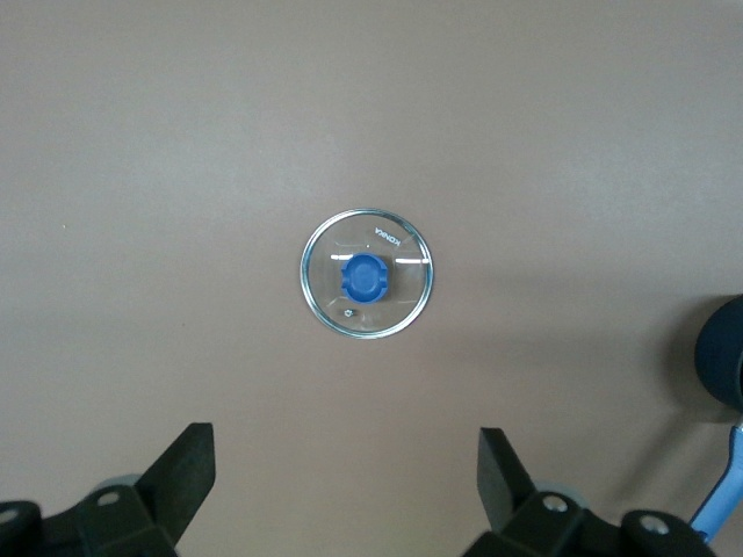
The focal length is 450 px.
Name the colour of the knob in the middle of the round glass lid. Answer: Blue
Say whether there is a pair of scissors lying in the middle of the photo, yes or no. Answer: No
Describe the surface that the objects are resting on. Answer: A plain, smooth greyish-beige surface
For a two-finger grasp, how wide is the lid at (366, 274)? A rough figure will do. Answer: The lid at (366, 274): about 17cm.
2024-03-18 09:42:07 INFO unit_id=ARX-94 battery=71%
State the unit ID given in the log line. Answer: The unit ID in the log line is ARX-94.
